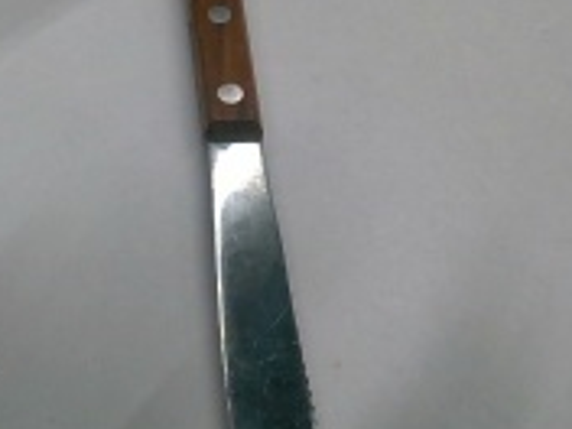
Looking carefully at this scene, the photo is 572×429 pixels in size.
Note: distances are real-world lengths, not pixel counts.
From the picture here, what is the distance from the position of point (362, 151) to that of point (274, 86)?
29 millimetres

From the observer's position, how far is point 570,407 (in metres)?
0.138

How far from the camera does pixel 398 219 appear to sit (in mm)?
159

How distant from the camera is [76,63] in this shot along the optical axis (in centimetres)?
17.5

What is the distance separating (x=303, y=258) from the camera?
0.150 meters

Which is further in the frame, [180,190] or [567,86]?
[567,86]

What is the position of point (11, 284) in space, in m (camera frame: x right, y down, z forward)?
(-0.055, 0.014, 0.139)

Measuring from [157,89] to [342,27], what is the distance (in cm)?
5.6

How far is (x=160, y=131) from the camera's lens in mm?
165

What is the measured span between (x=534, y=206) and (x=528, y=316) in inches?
1.16

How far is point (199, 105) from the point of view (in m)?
0.168

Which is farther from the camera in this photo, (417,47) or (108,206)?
(417,47)

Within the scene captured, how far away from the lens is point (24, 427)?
0.406 ft

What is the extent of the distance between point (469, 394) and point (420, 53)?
9.5 cm

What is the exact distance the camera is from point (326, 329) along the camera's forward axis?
0.464 ft

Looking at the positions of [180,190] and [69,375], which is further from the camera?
[180,190]

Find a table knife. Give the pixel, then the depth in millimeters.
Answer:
(251, 258), 145 millimeters

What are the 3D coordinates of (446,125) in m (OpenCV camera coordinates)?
(0.040, -0.022, 0.177)
